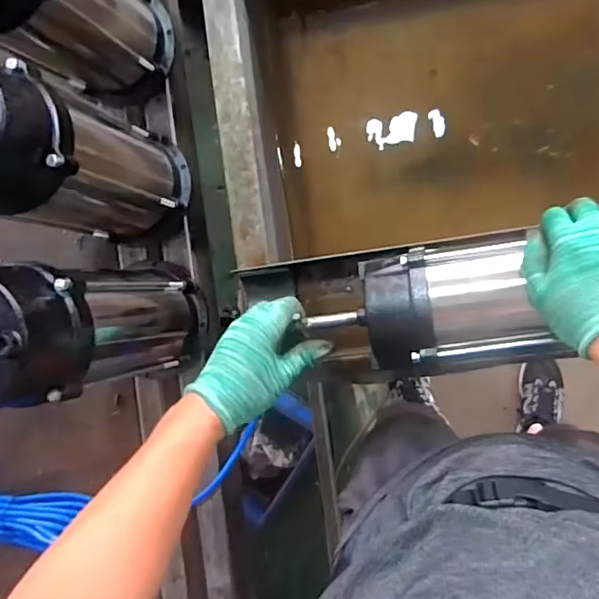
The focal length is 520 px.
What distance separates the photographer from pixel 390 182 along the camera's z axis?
804 mm

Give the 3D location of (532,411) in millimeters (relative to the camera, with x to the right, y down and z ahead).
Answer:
(577, 276, 1187)

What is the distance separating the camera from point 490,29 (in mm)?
739

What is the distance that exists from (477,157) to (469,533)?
0.574 m

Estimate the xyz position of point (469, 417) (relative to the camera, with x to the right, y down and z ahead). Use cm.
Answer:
(46.2, 31.5, 132.0)

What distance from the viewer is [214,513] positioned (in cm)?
67.3

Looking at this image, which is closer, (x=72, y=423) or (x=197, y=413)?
(x=197, y=413)

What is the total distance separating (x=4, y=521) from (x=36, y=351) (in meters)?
0.369

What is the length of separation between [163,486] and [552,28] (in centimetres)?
77.2

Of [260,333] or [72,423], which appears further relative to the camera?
[72,423]

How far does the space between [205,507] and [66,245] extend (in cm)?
40.3

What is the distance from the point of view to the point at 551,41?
0.711 metres

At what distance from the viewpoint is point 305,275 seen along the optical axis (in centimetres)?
63.4

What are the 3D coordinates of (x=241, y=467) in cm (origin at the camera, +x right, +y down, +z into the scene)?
(-12.3, 41.6, 133.3)

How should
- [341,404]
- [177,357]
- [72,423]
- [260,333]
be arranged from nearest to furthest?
[260,333] → [177,357] → [72,423] → [341,404]

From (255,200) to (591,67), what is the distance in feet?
1.736

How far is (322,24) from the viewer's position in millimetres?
772

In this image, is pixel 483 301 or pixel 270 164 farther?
pixel 270 164

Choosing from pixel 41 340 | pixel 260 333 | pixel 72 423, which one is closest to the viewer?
pixel 41 340

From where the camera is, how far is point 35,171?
48.8cm

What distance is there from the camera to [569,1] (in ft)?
2.260

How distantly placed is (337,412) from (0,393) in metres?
1.059

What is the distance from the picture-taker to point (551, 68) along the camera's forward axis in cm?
72.1
